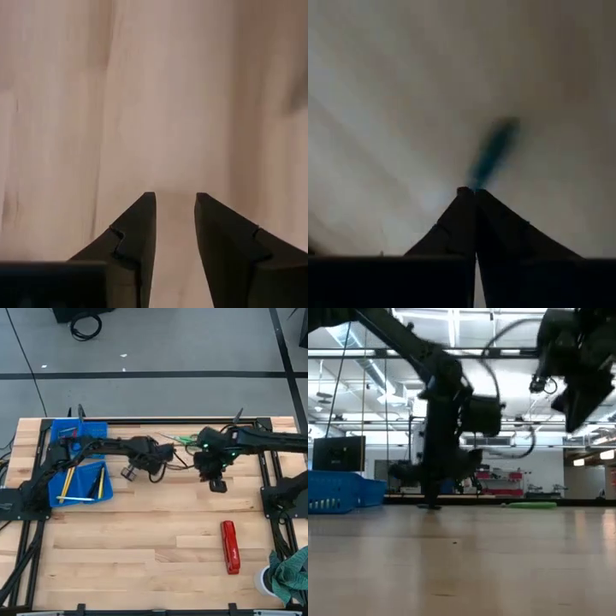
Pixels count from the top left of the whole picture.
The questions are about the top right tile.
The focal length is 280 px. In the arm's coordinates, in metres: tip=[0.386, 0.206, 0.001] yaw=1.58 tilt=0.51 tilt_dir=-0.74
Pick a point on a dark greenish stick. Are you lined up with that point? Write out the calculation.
Dark greenish stick: pixel (490, 153)
Going straight down, the gripper lands at: (486, 187)
Gap right in the picture ≈ 0.000 m
Gap up in the picture ≈ 0.018 m
Picture right, in the arm's axes = (cos(yaw), sin(yaw)) = (cos(1.58), sin(1.58)) = (-0.009, 1.000)
Picture up, in the arm's axes = (-sin(yaw), cos(yaw)) = (-1.000, -0.009)
Move = gap right · picture right + gap up · picture up = 0.000 · (-0.009, 1.000) + 0.018 · (-1.000, -0.009) = (-0.018, 0.000) m
New position = tip + move = (0.386, 0.206) + (-0.018, 0.000) = (0.368, 0.206) m
Distance to move = √((-0.018)² + 0.000²) = 0.018 m
Lined up (within 0.02 m)? 0.018 < 0.02, so yes
